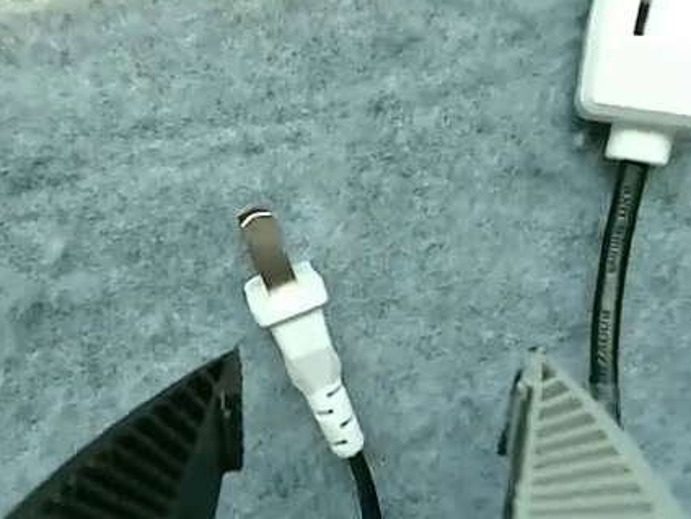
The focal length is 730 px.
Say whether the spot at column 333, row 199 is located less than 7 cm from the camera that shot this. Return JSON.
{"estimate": false}
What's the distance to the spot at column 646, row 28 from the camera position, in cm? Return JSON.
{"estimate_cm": 14.2}
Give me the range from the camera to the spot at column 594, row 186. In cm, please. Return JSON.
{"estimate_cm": 16.6}
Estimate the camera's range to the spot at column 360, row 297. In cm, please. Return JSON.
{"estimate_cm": 16.1}
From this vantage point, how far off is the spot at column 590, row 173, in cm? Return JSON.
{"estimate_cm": 16.5}
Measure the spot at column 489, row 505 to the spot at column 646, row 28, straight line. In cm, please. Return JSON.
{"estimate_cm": 10.7}
